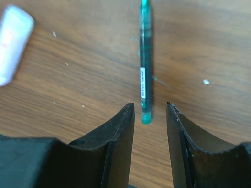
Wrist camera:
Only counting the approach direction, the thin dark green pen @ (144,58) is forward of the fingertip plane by 0.043 m.
